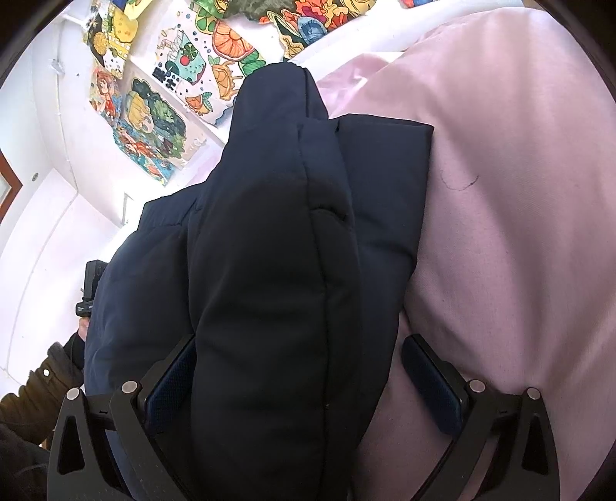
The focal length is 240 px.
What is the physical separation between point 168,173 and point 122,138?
0.286 m

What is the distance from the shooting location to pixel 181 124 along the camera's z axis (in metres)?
0.525

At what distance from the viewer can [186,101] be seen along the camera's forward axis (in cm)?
44.1

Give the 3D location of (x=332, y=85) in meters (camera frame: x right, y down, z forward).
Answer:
(0.040, -0.259, 0.262)

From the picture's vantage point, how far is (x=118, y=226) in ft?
5.640

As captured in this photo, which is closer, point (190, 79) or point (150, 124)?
point (190, 79)

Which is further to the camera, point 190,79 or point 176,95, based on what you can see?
point 176,95

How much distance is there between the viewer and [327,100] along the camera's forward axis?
0.838 feet

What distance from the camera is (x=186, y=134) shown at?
1.830 feet

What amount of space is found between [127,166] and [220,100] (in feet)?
2.549

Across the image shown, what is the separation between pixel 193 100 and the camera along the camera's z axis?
43.4cm

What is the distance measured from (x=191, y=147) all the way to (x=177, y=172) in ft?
0.611

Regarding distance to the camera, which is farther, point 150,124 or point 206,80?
point 150,124

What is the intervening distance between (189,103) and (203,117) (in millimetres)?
58

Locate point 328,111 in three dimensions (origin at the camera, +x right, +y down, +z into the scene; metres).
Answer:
(0.030, -0.193, 0.246)

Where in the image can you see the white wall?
(46,216)

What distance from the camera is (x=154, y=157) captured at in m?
0.698

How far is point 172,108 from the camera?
0.475 meters
